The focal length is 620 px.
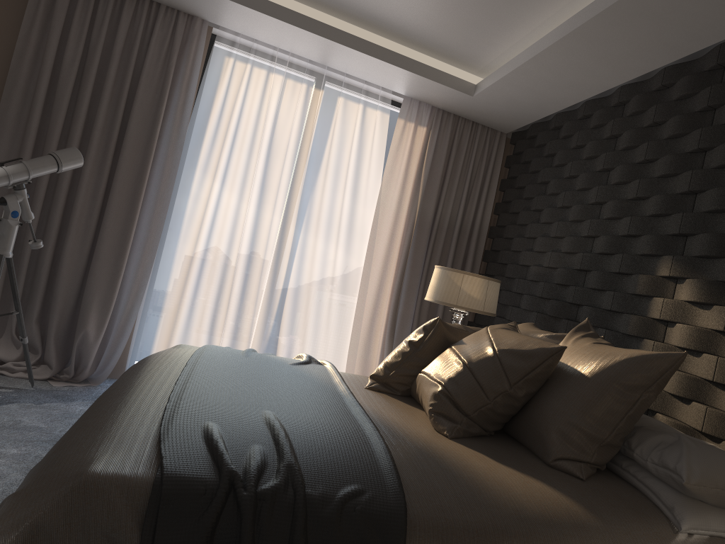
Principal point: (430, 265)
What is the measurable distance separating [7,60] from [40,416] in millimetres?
2232

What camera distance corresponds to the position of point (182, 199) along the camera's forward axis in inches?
168

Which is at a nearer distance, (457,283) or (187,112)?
(457,283)

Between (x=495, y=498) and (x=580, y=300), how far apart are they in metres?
2.01

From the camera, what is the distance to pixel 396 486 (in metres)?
1.54

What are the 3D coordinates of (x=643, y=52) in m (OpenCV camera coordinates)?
(1.07, -1.08, 3.15)

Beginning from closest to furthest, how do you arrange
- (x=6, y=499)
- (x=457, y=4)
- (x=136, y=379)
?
(x=6, y=499)
(x=136, y=379)
(x=457, y=4)

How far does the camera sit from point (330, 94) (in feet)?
15.2

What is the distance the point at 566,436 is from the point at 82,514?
1392 mm

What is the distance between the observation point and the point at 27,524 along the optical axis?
1.22 m

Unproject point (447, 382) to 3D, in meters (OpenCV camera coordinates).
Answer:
(0.06, 0.42, 2.22)

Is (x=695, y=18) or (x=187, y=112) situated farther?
(x=187, y=112)

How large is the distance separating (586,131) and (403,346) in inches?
80.4

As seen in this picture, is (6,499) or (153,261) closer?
(6,499)

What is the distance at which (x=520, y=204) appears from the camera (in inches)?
184

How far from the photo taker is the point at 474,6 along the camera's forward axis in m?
3.48

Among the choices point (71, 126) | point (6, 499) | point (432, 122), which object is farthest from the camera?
point (432, 122)

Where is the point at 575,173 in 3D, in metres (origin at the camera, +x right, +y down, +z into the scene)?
(0.91, -0.58, 3.93)

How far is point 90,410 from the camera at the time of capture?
1.86 meters

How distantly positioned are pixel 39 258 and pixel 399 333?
249cm

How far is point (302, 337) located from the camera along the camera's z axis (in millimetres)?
4676

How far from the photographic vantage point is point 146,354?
13.9 feet

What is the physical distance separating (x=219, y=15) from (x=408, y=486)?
3.55 metres
